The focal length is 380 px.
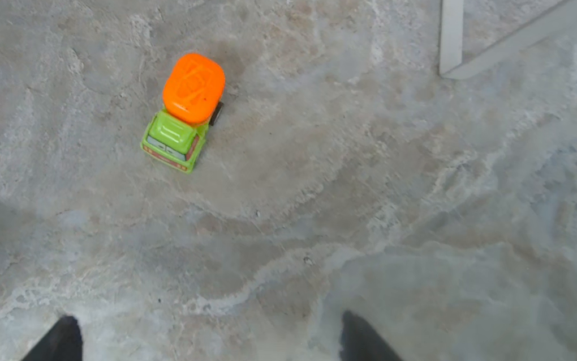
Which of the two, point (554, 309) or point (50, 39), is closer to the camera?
point (50, 39)

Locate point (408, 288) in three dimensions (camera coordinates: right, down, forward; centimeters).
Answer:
(5.8, 4.9, 22.0)

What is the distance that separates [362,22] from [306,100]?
0.186 ft

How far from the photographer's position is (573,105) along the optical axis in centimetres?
24.9

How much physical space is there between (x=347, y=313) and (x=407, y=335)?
31 mm

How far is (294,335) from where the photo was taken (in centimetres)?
20.6

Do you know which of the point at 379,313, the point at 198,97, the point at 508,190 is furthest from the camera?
the point at 508,190

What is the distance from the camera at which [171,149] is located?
17.5cm

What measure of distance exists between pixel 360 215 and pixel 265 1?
12.4cm

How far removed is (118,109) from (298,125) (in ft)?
0.325

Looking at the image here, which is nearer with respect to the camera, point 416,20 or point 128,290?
point 128,290

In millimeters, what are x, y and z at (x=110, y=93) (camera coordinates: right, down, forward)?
(-98, -44, 191)

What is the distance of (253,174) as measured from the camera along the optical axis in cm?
20.6

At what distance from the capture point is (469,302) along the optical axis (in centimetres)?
22.7

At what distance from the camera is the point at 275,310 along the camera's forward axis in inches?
8.06

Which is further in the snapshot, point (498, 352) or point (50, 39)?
point (498, 352)

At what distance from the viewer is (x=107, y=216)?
0.616 ft

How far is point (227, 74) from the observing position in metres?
0.206

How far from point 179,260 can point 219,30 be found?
0.392 ft

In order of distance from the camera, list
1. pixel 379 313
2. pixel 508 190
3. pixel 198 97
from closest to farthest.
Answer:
pixel 198 97 → pixel 379 313 → pixel 508 190

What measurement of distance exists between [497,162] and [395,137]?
0.057m

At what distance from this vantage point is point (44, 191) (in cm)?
18.1

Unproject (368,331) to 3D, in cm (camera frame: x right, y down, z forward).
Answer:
(1.6, 3.0, 9.5)
